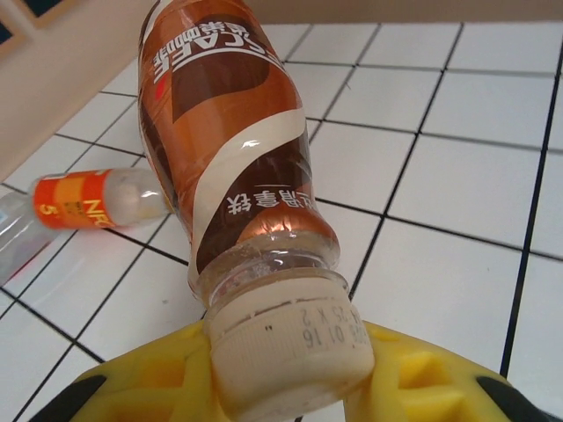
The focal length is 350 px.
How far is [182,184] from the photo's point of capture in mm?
98

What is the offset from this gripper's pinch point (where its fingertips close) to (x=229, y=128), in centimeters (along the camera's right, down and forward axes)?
(-1.5, -5.7, 0.1)

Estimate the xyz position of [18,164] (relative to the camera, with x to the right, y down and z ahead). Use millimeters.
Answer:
(-376, -69, 495)

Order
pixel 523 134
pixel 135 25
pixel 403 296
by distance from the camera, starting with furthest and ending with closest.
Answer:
pixel 135 25 → pixel 523 134 → pixel 403 296

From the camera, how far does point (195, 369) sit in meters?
0.069

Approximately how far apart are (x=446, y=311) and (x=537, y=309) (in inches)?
2.08

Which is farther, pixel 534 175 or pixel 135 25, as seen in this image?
pixel 135 25

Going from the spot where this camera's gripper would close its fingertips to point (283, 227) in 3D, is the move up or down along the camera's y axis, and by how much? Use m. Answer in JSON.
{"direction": "up", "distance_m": 0.031}

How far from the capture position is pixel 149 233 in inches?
13.56

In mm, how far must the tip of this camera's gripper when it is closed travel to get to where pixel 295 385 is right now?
27

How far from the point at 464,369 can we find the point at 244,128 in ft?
0.247

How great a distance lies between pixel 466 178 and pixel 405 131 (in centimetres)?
7.7

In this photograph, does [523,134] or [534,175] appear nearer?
[534,175]

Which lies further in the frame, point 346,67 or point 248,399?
point 346,67

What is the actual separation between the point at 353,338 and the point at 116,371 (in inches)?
1.88

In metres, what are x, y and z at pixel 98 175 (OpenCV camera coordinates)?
(-0.171, -0.035, 0.325)

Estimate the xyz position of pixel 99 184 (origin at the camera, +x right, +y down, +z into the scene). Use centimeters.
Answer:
(-16.6, -2.7, 31.8)

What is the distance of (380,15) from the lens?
1.636 ft

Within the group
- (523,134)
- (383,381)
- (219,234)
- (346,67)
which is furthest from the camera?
(346,67)

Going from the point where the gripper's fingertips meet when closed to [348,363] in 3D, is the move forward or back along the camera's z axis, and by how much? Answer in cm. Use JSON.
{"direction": "back", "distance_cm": 2.5}

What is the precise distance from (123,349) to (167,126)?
24.0 centimetres

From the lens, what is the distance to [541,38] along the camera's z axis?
360 mm

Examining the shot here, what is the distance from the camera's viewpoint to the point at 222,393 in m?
0.071

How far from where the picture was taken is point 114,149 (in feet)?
1.480

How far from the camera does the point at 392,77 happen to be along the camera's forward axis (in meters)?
0.386

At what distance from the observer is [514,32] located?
0.377 m
